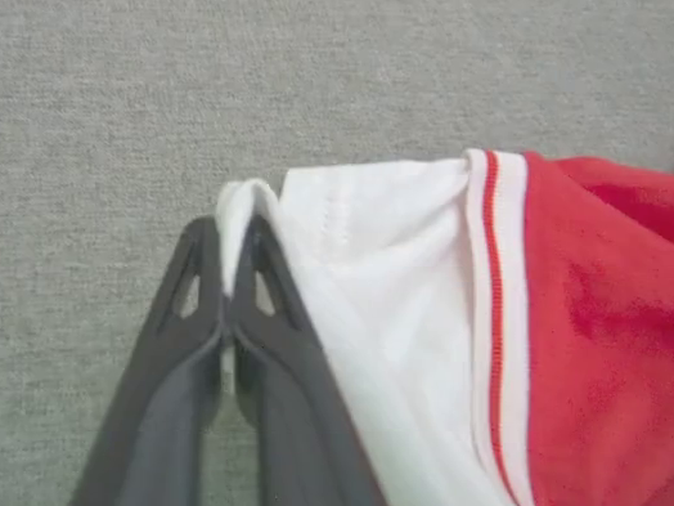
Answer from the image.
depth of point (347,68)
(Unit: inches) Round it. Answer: Close to 8 in.
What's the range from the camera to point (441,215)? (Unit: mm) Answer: Roughly 181 mm.
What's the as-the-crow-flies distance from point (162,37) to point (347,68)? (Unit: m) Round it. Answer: About 0.06 m, straight-line.
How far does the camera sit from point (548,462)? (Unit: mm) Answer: About 157 mm.
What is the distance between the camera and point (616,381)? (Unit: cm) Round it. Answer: Roughly 17 cm from the viewpoint.
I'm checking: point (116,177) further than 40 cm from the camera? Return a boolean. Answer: false
